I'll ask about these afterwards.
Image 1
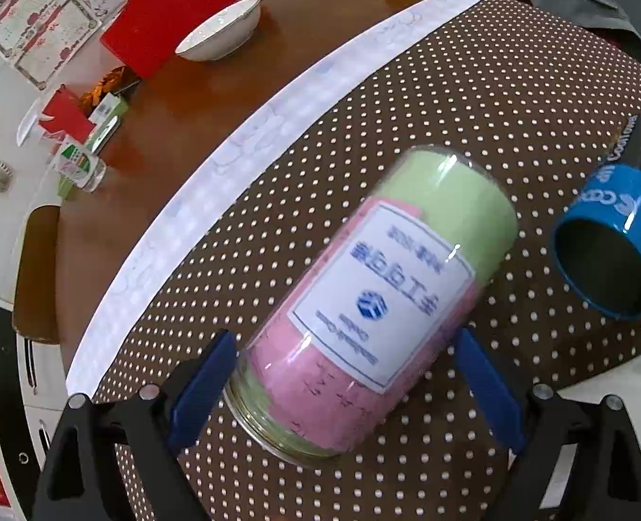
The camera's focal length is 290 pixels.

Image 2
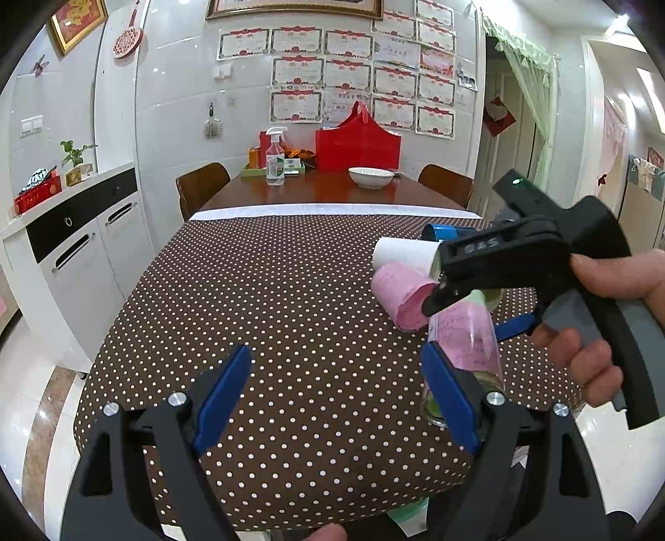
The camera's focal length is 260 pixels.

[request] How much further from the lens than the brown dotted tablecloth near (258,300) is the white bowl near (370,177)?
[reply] 510 mm
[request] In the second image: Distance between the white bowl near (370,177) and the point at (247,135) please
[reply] 791 mm
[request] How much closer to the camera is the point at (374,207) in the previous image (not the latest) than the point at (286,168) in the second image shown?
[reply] 962 mm
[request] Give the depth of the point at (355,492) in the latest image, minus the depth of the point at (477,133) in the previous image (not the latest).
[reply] -29 mm
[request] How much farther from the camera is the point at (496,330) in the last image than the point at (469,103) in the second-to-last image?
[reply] 51 mm
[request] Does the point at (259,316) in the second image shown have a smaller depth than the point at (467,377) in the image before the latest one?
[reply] no
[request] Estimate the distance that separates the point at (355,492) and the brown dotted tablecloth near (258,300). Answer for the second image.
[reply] 243 mm
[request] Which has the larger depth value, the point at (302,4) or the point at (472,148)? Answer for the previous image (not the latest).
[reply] the point at (302,4)
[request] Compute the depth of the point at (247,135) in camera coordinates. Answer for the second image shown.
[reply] 1152 mm
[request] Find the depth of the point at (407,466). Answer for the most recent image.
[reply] 148 mm
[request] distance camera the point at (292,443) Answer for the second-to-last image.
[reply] 93 mm
